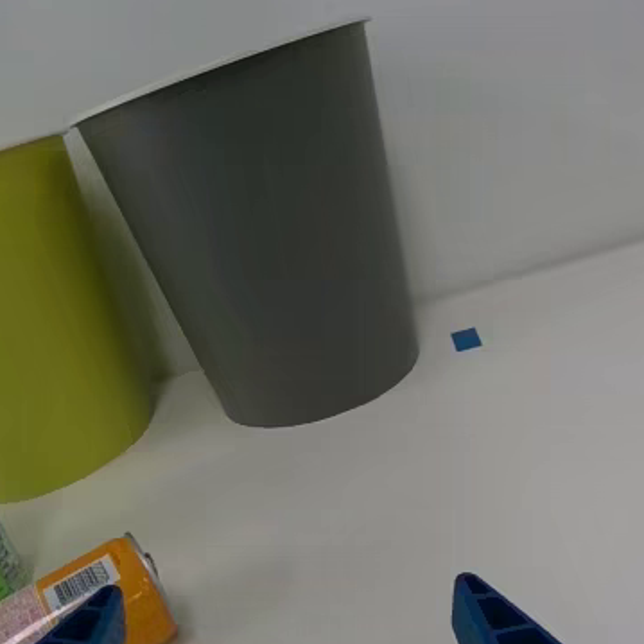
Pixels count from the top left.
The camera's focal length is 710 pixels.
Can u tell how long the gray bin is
The estimated length of the gray bin is 22.6cm.
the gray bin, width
To fit around the gray bin, the fingers should spread 16.1cm.
